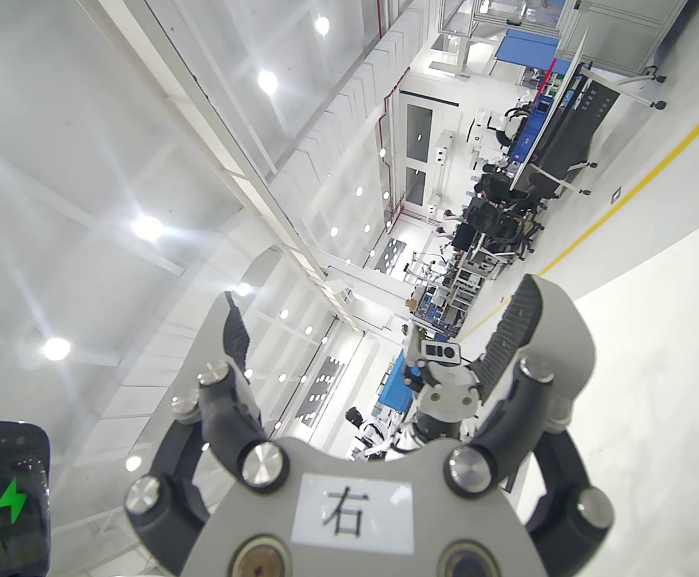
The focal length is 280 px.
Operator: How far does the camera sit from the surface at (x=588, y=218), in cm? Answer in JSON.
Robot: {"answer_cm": 252.3}
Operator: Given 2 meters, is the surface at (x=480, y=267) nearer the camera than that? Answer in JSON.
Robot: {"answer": false}
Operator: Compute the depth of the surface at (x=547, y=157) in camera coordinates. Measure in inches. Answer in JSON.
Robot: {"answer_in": 105.2}
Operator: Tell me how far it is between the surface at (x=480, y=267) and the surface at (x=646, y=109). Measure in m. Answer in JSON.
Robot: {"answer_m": 3.834}
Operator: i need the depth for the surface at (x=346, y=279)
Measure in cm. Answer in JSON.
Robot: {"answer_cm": 588.8}
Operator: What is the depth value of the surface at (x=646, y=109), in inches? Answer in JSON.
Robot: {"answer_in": 77.3}
